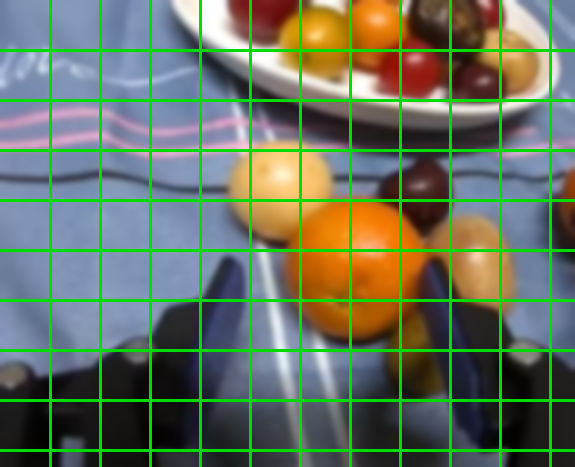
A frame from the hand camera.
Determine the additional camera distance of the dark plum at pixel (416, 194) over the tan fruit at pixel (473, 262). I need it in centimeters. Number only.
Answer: 3.5
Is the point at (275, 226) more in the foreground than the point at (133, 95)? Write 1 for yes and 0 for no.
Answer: 1
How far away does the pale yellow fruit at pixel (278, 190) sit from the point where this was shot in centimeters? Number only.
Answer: 15.3
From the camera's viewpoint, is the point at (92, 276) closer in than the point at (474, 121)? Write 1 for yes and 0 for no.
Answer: 1
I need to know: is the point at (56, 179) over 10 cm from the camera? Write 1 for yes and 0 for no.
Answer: 1
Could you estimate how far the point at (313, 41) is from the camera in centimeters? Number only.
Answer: 19.1
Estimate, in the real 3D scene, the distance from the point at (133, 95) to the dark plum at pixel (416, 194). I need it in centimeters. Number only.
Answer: 14.3
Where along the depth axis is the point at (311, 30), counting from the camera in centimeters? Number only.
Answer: 19.0
